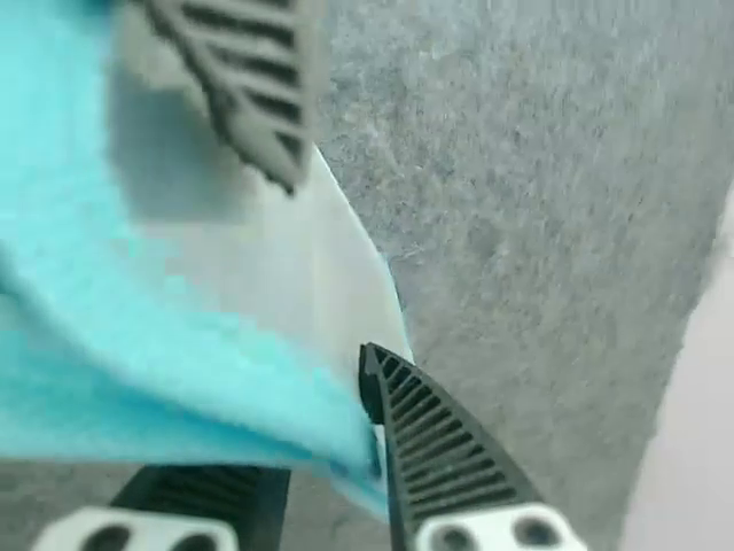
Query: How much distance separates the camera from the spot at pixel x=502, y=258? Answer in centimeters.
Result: 31.2 cm
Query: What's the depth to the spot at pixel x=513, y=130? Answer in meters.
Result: 0.295 m
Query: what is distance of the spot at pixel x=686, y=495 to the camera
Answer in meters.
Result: 0.406 m
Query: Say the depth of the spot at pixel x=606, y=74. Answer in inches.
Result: 12.6 in
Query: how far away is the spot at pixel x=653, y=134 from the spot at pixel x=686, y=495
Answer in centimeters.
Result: 27.8 cm
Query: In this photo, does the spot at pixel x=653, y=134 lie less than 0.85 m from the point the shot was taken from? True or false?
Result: true
